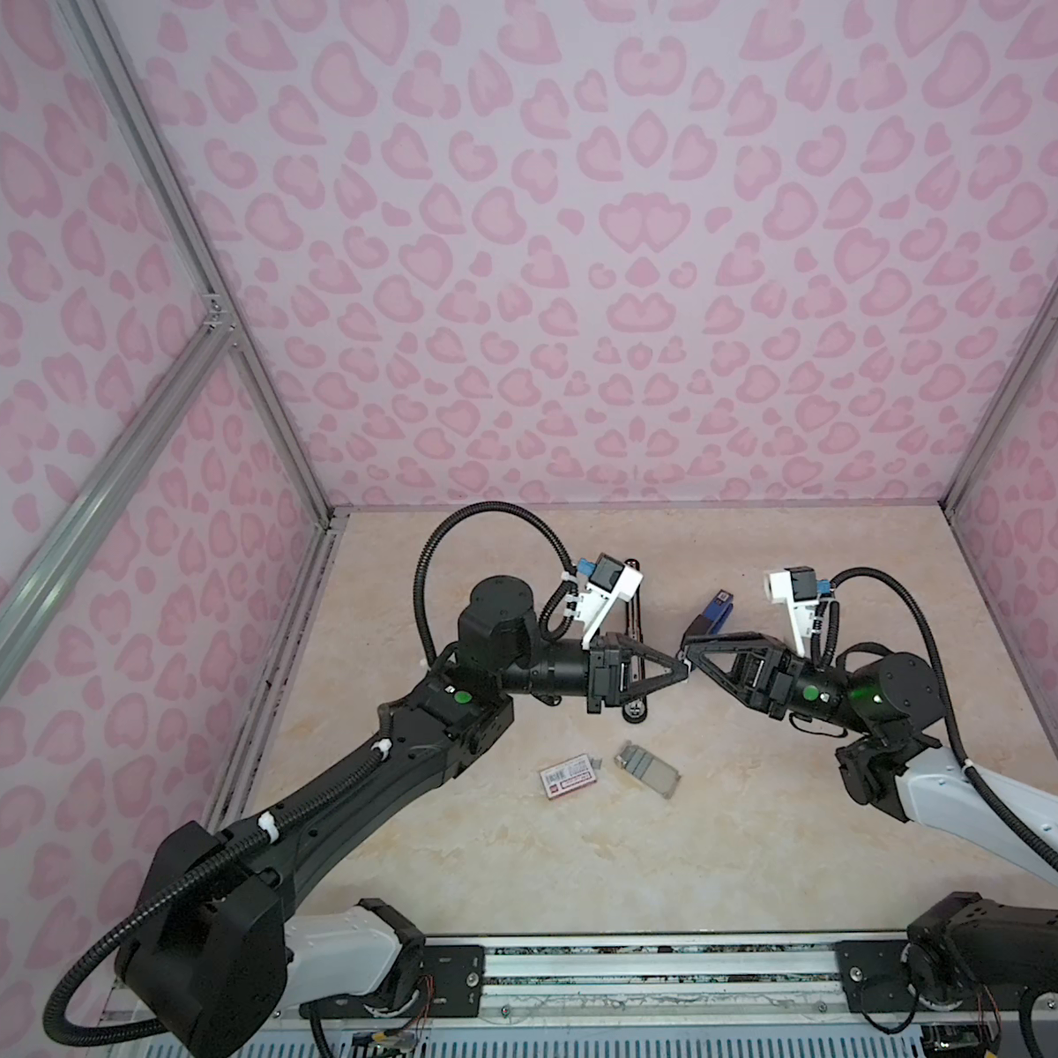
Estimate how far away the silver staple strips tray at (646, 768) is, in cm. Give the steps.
Actual span ≈ 9.4 cm
Edge pixels: (617, 748), (675, 787)
Span in pixels = sqrt((675 - 617)^2 + (787 - 748)^2) = 70 px
Focal length ≈ 660 px
Depth = focal length * actual span / span in pixels = 660 * 9.4 / 70 = 88.6 cm
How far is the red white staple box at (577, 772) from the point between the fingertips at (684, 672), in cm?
31.2
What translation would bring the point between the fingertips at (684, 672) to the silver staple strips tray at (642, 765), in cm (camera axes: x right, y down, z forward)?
-2.8, 17.1, 24.9
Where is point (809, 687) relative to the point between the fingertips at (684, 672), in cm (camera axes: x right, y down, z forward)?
12.1, 1.2, -1.5
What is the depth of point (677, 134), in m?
0.81
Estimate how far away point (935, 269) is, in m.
0.94
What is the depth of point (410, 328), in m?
0.99
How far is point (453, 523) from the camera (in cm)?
60.2
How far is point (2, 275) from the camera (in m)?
0.62
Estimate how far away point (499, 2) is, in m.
0.72
